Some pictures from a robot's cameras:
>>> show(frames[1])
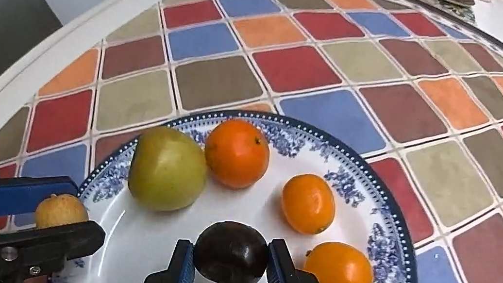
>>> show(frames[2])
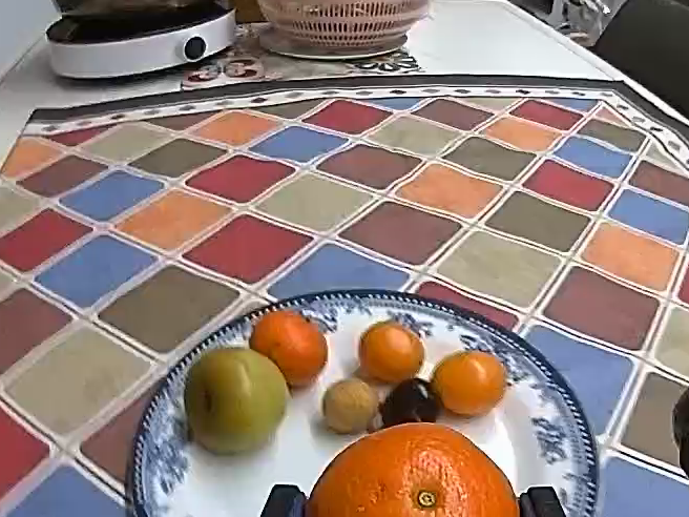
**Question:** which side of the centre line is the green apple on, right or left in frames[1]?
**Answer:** Left.

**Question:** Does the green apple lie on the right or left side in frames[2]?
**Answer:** Left.

